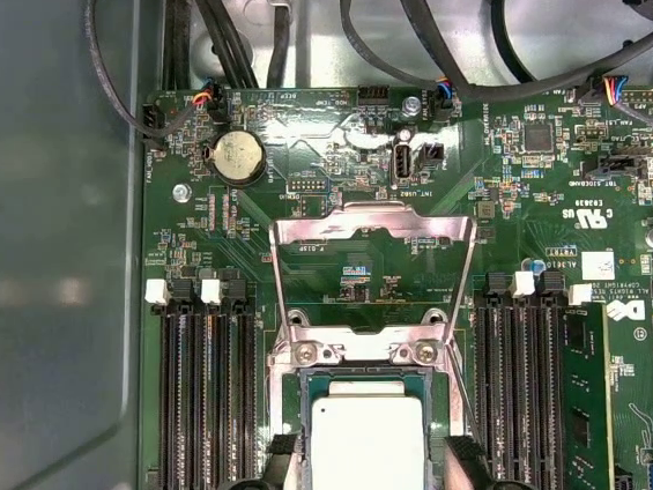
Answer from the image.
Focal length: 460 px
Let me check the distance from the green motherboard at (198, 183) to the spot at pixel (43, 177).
0.065 meters.
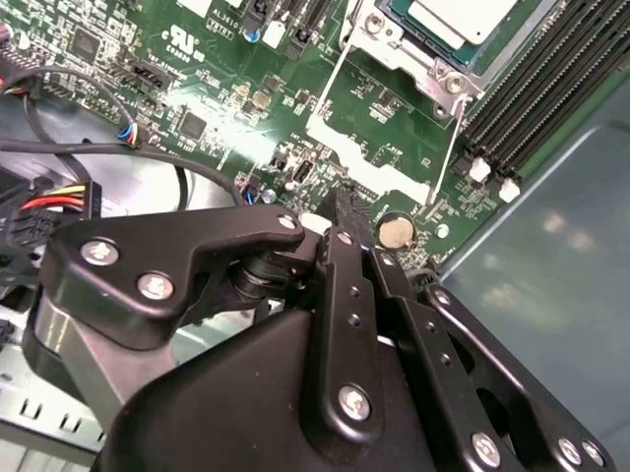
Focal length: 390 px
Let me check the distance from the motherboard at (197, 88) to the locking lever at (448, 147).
0.129 meters.
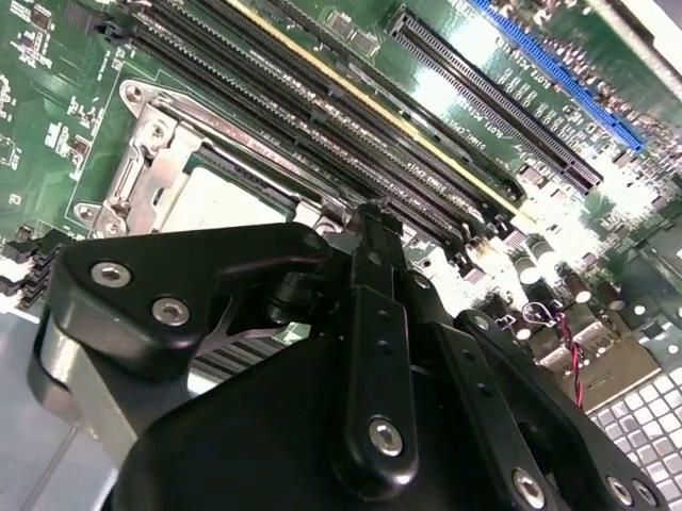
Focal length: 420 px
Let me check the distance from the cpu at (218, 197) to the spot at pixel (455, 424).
0.113 meters.
